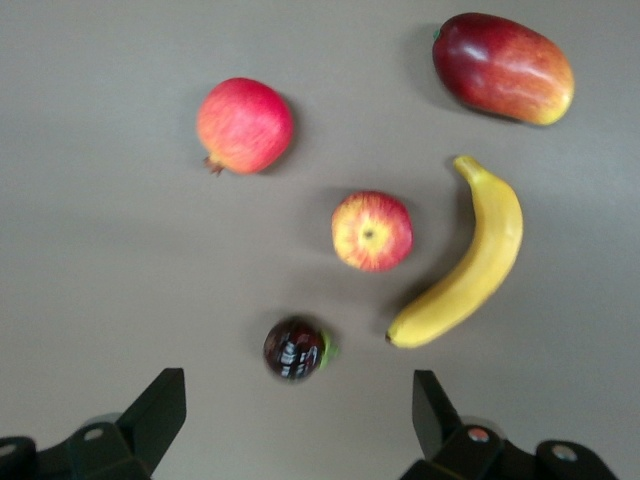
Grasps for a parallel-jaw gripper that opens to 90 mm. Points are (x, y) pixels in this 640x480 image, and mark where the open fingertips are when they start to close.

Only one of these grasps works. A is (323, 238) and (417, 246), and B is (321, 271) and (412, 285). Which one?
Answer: A

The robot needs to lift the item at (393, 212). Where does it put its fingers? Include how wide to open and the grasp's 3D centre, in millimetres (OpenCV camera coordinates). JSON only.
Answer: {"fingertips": [[323, 241], [419, 212]], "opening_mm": 89, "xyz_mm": [42, -15, 347]}

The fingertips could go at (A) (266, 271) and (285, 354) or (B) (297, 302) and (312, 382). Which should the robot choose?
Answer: B

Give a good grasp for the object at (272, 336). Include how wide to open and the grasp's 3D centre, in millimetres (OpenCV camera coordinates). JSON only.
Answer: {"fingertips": [[257, 332], [340, 354]], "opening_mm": 86, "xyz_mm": [-24, 100, 391]}

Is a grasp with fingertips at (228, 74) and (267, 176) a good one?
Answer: Yes

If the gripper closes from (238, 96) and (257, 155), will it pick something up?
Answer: No

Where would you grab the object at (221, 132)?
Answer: [[236, 179], [259, 73]]

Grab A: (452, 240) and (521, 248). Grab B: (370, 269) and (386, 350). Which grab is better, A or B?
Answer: A

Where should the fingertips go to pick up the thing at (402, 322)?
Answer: [[434, 257], [517, 266]]

